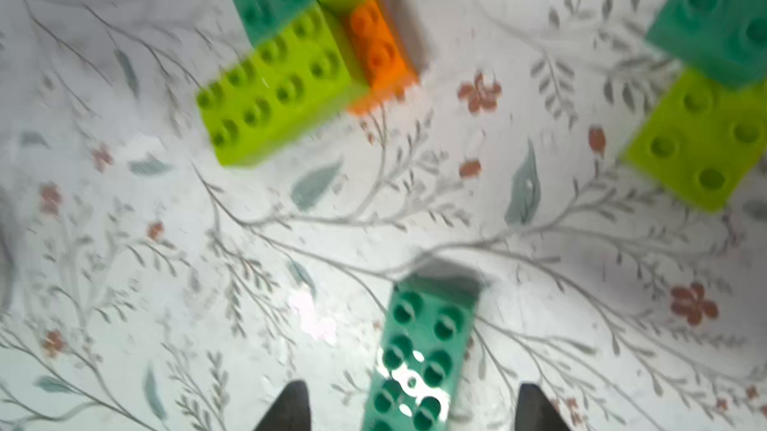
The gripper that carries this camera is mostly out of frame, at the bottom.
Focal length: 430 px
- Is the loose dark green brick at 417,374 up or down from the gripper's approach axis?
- down
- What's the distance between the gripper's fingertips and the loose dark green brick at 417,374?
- 6.9 cm
